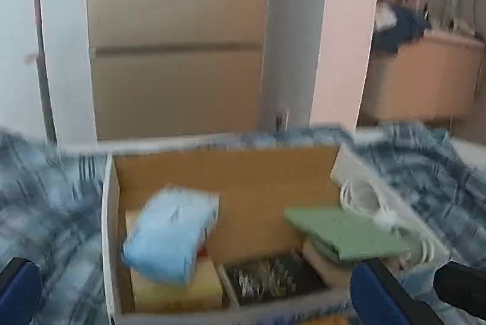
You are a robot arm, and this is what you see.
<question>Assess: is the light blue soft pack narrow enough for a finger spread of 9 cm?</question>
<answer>yep</answer>
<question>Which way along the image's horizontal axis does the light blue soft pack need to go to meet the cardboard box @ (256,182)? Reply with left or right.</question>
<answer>right</answer>
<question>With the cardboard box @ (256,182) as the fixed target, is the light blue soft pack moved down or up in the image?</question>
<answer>up</answer>
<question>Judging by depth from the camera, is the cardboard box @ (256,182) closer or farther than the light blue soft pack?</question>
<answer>farther</answer>
